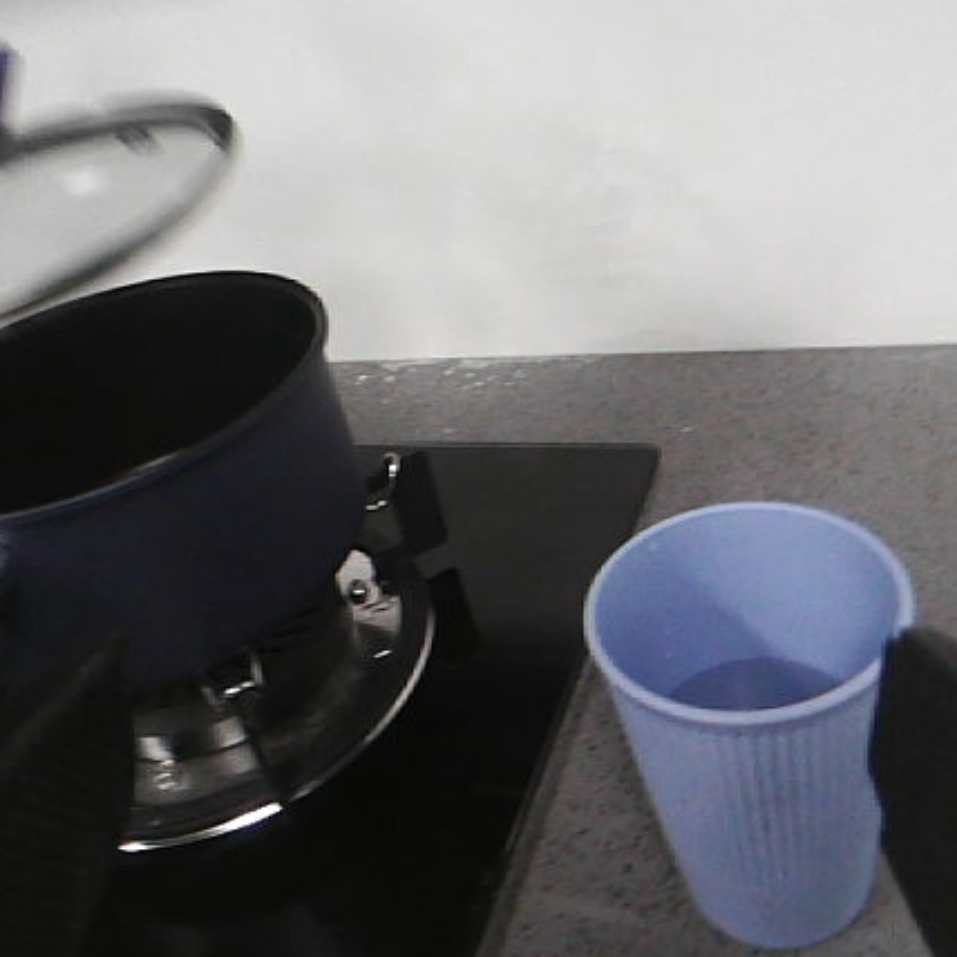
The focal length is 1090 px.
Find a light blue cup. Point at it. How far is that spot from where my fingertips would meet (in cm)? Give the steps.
Where the fingertips would meet: at (520, 714), depth ≈ 11.7 cm
Light blue cup: at (741, 620), depth ≈ 32.1 cm
Forward = object depth − fingertip depth = 32.1 − 11.7 = 20.4 cm
Right of the fingertips ≈ 6.6 cm
Down from the fingertips ≈ 2.8 cm
Total distance = √(forward² + right² + down²) = √(20.4² + 6.6² + 2.8²) = 21.6 cm
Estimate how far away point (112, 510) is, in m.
0.322
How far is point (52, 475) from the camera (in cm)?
45.0
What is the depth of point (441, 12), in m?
0.549
